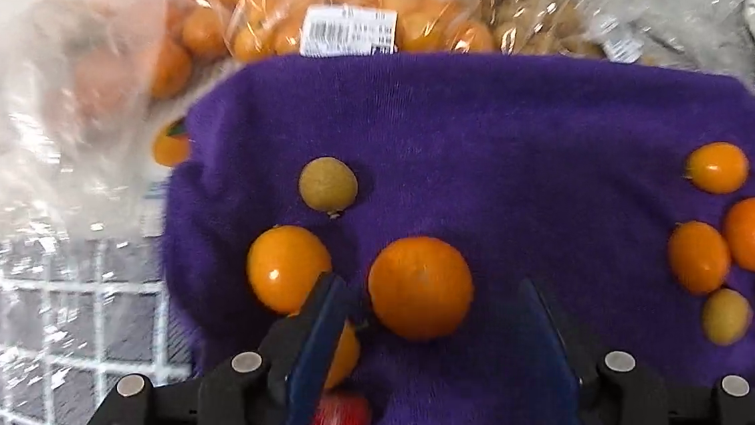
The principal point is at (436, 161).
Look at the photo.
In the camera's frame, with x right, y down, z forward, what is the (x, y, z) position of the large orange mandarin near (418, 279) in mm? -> (-5, 37, 147)
